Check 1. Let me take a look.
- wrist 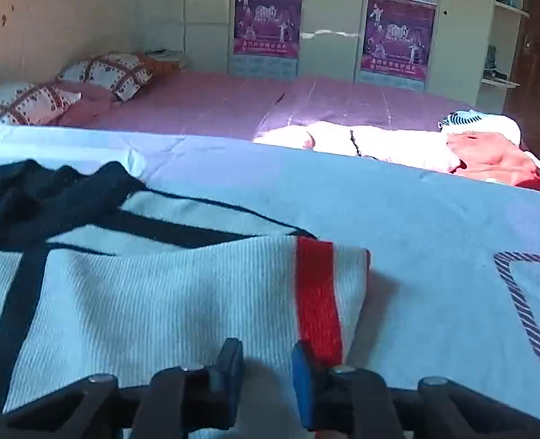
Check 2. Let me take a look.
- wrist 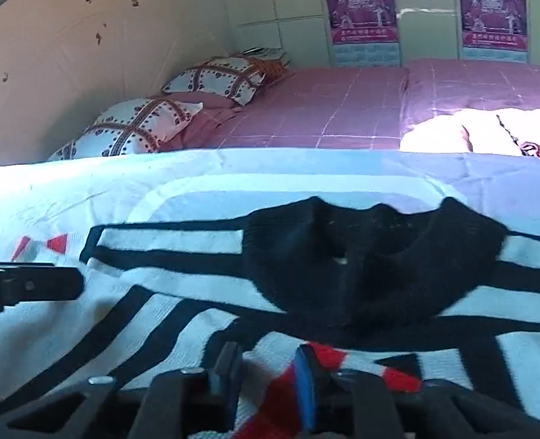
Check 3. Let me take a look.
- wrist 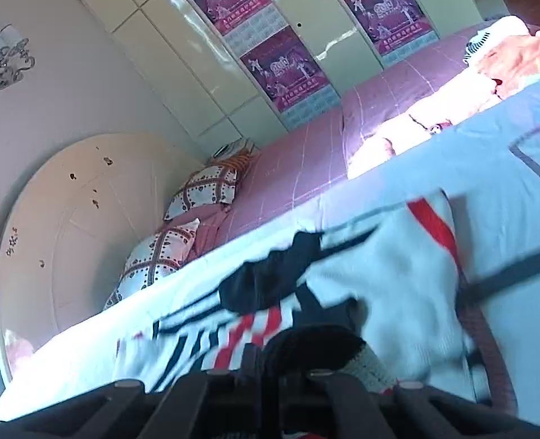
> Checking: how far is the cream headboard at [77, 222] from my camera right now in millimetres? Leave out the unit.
1631
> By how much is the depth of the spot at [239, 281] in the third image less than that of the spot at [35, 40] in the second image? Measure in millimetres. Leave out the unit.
563
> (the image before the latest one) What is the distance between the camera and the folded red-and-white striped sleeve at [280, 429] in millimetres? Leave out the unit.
119
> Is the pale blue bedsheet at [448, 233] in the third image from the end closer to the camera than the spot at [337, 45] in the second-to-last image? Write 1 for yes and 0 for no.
1
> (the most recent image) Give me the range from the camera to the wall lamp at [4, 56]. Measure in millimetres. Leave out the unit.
1521
